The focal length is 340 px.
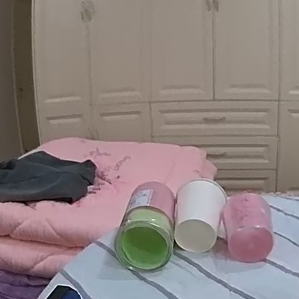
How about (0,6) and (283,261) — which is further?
(0,6)

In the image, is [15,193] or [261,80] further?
[261,80]

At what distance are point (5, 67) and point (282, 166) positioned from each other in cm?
300.0

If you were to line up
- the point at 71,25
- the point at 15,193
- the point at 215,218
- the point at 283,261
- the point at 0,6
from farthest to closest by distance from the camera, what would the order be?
the point at 0,6, the point at 71,25, the point at 15,193, the point at 215,218, the point at 283,261

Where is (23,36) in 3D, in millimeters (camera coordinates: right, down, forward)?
(-1470, -1297, 3567)

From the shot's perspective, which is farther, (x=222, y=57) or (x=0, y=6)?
(x=0, y=6)

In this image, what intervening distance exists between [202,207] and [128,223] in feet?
0.320

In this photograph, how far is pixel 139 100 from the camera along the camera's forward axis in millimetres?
2113

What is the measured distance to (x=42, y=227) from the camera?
0.925 meters

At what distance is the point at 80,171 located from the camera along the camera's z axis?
1.185 m

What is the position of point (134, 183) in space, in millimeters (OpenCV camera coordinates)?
(-52, 119, 1186)

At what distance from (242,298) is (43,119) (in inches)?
84.89

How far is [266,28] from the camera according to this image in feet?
6.106

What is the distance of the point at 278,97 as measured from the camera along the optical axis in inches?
76.31

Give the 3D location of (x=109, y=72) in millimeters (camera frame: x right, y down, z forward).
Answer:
(-262, -484, 2110)

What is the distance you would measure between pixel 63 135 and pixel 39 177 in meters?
1.198

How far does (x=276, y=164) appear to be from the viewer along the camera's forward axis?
203.0 cm

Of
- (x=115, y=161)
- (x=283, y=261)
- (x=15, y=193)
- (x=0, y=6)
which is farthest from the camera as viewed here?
(x=0, y=6)

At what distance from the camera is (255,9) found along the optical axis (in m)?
1.850

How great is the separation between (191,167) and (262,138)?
798 millimetres

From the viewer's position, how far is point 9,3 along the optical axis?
335.6 centimetres

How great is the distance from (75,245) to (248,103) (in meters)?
1.448

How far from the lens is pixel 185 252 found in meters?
0.410
